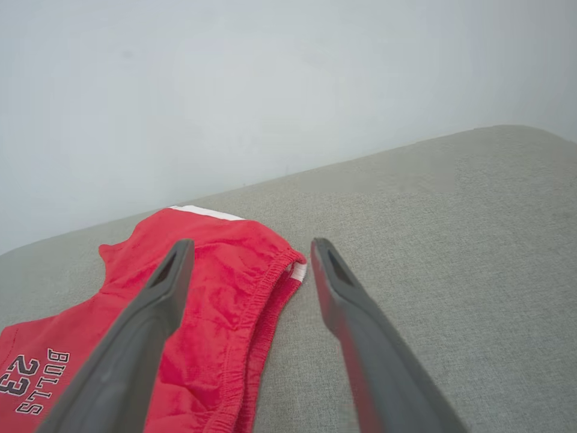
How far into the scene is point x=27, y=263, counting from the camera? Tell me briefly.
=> That's 44.9 cm.
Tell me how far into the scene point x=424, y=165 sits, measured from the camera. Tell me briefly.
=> Depth: 40.6 cm.
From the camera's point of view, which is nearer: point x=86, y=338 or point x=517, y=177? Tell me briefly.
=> Point x=86, y=338 is closer.
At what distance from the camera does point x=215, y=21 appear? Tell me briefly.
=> The depth is 47.8 cm.
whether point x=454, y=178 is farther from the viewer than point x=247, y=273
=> Yes
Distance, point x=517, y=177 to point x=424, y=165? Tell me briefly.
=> 9.9 cm
